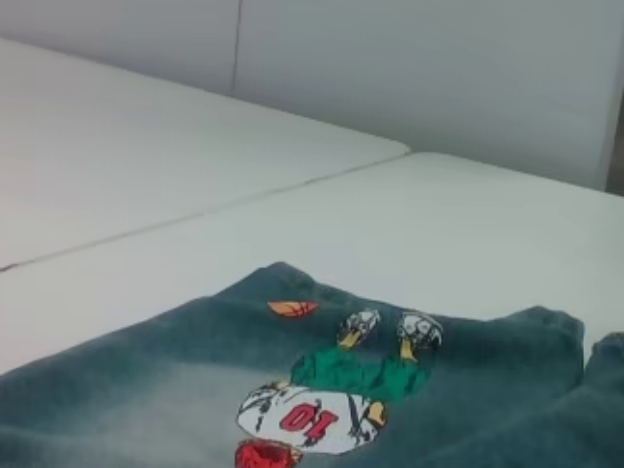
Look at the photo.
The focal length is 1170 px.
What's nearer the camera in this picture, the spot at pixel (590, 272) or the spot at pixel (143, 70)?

spot at pixel (590, 272)

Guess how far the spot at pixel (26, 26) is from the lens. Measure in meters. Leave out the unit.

1.289

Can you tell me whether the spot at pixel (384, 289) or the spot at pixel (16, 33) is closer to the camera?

spot at pixel (384, 289)

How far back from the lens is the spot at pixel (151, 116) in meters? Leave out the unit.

1.032

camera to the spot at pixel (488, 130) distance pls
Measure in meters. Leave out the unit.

1.040

